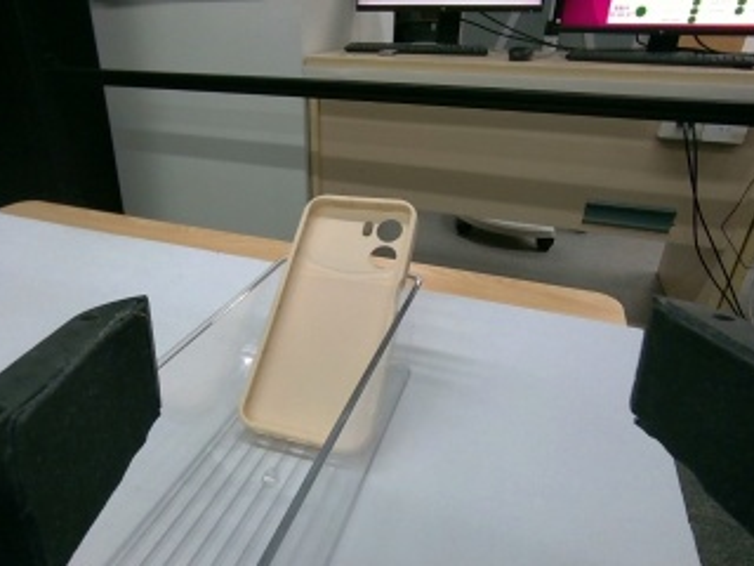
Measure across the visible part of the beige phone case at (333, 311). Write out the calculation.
Physical size: about 16.8 cm
Edge pixels: (291, 439), (370, 200)
Apparent size = sqrt((370 - 291)^2 + (439 - 200)^2) = 252 px
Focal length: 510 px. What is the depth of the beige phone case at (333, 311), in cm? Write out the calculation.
Depth = focal length * physical size / apparent size = 510 * 16.8 / 252 = 34.0 cm
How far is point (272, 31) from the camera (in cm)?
143.7
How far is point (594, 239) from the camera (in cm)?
219.3
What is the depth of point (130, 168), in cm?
185.8
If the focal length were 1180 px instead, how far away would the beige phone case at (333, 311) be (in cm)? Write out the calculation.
Depth = focal length * physical size / apparent size = 1180 * 16.8 / 252 = 78.7 cm
